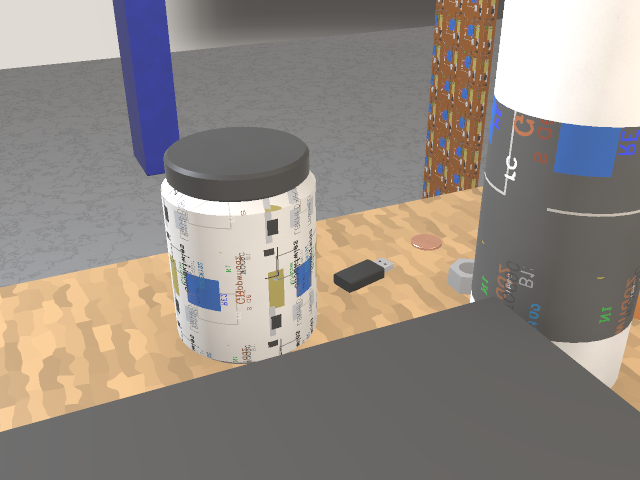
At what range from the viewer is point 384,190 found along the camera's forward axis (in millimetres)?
2613

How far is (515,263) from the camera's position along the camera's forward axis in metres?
0.347

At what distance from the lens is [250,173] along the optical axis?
347 millimetres

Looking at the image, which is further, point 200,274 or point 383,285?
point 383,285

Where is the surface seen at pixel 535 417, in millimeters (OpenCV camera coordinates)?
(88, 73, 282)

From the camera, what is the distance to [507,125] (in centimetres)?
32.8

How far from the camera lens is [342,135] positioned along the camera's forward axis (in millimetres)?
3171

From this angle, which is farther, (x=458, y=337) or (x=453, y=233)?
(x=453, y=233)

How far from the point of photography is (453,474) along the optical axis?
0.255 metres

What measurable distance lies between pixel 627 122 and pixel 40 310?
36.7cm

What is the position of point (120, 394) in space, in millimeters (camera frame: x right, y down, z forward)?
(-110, 85, 379)

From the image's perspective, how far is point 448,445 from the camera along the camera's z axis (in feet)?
0.880

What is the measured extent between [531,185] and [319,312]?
0.577 feet

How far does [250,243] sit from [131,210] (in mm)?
2204

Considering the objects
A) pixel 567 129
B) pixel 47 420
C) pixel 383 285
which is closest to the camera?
pixel 47 420

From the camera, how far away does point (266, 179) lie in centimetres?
34.9

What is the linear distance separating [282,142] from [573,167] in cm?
15.8

